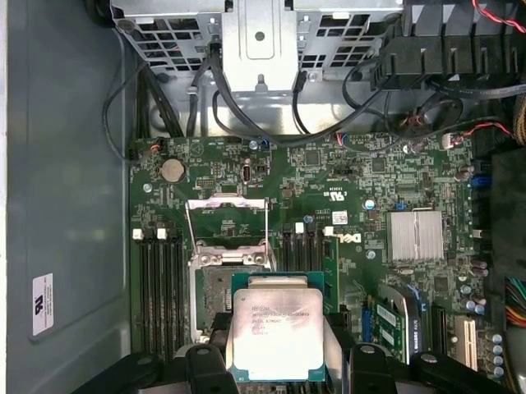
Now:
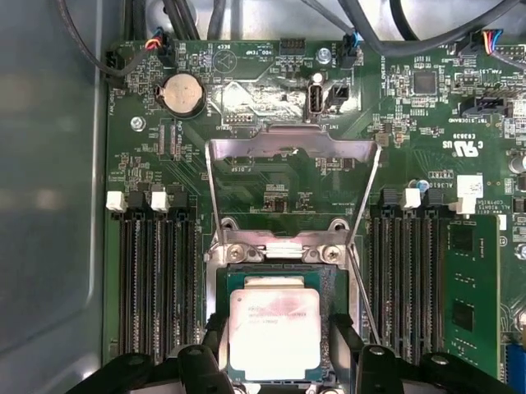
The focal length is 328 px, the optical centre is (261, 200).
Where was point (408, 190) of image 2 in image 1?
[296, 224]
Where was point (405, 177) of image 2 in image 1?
[302, 213]
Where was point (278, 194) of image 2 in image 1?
[229, 226]
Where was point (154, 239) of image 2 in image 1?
[159, 254]
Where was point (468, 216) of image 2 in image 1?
[328, 237]
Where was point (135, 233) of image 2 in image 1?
[148, 251]
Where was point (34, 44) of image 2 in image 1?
[98, 161]
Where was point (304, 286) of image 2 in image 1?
hidden
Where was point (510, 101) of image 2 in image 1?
[361, 168]
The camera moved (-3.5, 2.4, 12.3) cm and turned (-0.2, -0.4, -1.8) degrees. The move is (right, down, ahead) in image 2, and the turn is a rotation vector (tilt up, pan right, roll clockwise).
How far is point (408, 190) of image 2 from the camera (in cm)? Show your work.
Same point in image 1: (296, 224)
Lens distortion: small
Corrected for the turn = (296, 224) rotated by (0.2, 0.4, 1.8) degrees = (298, 224)
Parallax in x = 298 − 408 = -110 px
Pixels from centre = 298 − 261 = 37 px
Depth = (focal length × move right − pixels from centre × move ahead) ÷ parallax = (328 × (-3.5) − 37 × 12.3) ÷ (-110) = (-1148 − 455.1) ÷ (-110) = -1603.1 ÷ (-110) = 14.6 cm
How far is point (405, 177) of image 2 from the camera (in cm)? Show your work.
Same point in image 1: (302, 213)
Lens distortion: small
Corrected for the turn = (302, 213) rotated by (0.2, 0.4, 1.8) degrees = (304, 213)
Parallax in x = 304 − 405 = -101 px
Pixels from centre = 304 − 261 = 43 px
Depth = (focal length × move right − pixels from centre × move ahead) ÷ parallax = (328 × (-3.5) − 43 × 12.3) ÷ (-101) = (-1148 − 528.9) ÷ (-101) = -1676.9 ÷ (-101) = 16.6 cm
